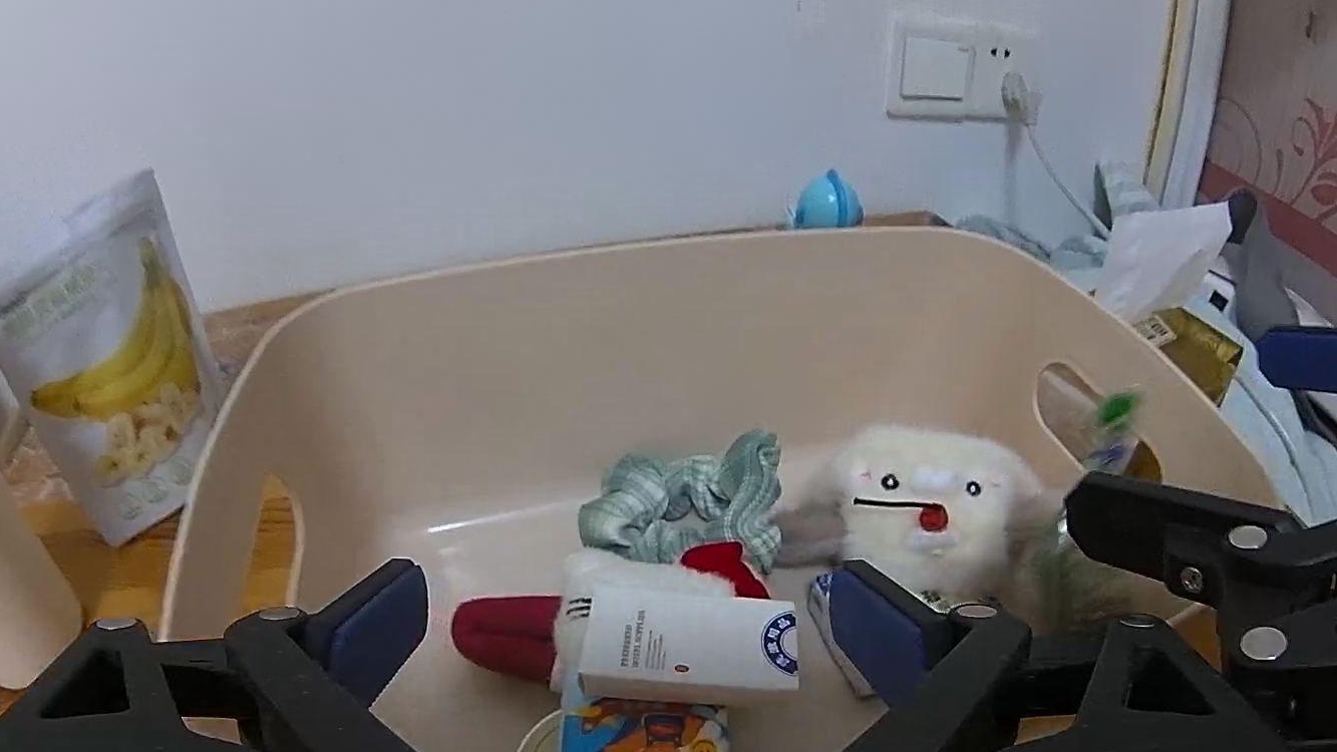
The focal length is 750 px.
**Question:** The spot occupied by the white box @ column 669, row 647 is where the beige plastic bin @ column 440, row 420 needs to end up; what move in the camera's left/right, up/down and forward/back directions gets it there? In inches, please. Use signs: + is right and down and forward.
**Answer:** (+3.4, +2.4, -3.5)

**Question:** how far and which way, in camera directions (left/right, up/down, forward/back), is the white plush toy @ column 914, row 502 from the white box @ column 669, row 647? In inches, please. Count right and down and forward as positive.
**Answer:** (+3.4, -1.3, +1.5)

